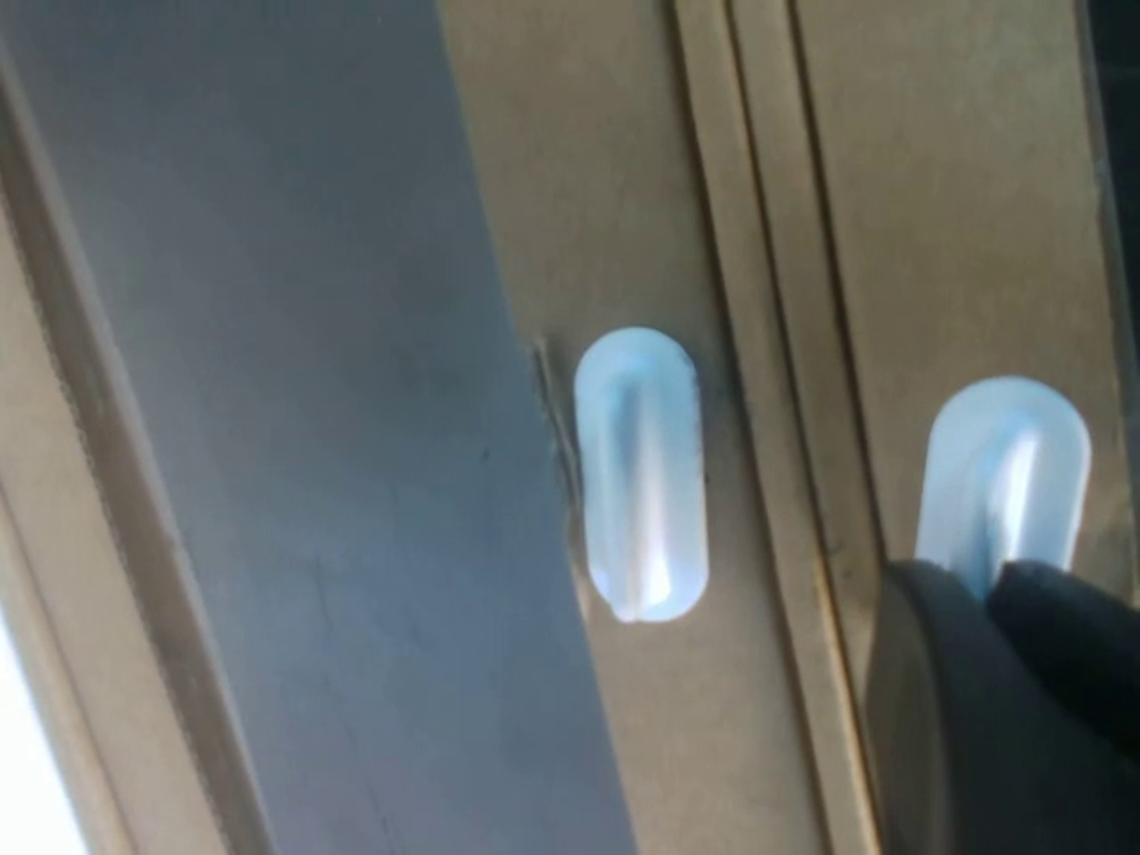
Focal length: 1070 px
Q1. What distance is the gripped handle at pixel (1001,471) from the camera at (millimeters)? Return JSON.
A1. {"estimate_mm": 119}

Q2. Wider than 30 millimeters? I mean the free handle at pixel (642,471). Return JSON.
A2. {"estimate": false}

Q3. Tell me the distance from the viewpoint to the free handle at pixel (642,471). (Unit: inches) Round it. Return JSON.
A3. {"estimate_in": 6}

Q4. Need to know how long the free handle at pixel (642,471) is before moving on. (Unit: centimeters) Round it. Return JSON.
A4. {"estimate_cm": 4}

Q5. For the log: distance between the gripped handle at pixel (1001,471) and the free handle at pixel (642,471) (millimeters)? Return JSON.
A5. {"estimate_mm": 43}

